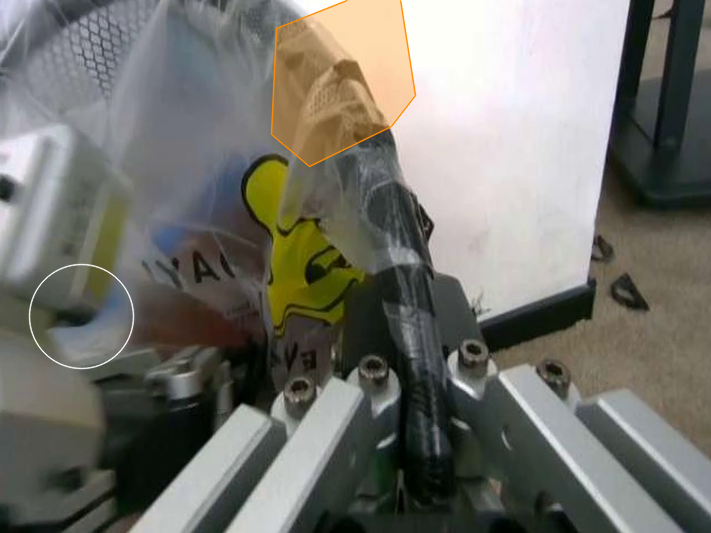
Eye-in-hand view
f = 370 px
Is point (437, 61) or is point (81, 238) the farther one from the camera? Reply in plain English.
That's point (437, 61).
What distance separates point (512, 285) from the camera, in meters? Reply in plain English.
Its depth is about 0.527 m.
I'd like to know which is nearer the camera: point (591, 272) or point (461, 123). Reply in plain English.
Point (461, 123), I think.
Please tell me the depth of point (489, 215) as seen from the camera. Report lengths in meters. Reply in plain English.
That's 0.473 m.
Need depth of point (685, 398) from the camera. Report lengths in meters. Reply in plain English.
Roughly 0.456 m.
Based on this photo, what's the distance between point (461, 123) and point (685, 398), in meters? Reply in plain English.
Close to 0.386 m.
